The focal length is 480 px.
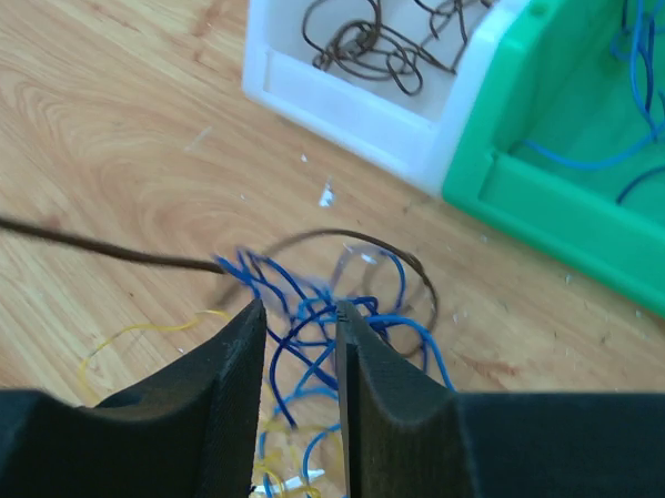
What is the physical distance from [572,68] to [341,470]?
0.21 m

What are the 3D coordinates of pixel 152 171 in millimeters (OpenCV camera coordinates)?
(-108, -47, 284)

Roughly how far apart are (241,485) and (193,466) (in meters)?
0.05

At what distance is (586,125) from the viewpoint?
228 mm

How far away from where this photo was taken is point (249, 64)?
0.790ft

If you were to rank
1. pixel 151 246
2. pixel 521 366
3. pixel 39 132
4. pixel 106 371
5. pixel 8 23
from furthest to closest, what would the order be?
1. pixel 8 23
2. pixel 39 132
3. pixel 151 246
4. pixel 106 371
5. pixel 521 366

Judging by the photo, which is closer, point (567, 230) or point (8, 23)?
point (567, 230)

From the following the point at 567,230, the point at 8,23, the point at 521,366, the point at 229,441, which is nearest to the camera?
the point at 229,441

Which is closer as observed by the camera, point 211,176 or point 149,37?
point 211,176

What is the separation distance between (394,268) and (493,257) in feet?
0.15

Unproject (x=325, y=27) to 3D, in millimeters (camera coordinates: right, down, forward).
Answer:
(-4, -121, 259)

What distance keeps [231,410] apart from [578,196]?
14.5 cm

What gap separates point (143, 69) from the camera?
1.046 feet

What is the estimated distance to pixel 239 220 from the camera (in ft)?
0.85

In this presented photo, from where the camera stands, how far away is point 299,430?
0.692ft

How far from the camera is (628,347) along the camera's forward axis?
0.19 m

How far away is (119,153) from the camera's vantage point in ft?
0.97

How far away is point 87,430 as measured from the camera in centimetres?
4.2

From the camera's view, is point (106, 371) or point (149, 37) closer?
point (106, 371)

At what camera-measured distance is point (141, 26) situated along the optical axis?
33.5cm

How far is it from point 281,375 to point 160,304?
79mm

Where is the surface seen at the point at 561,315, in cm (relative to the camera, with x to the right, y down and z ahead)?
(9.7, 2.8, 20.4)
